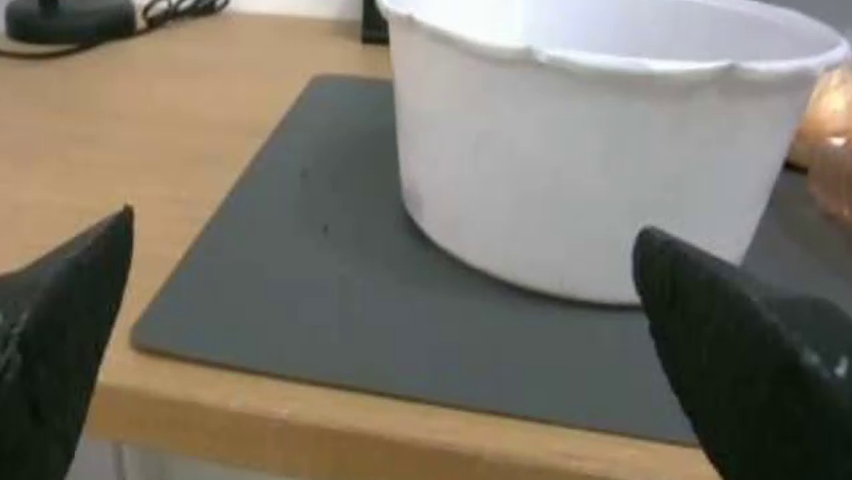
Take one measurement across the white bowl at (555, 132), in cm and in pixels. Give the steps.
Real span ≈ 18.0 cm
Opposite edges: (396, 111), (781, 164)
Span in pixels = √((781 - 396)² + (164 - 111)²) = 389 px
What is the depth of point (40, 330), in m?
0.096
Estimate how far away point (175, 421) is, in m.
0.285
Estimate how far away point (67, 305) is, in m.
0.104
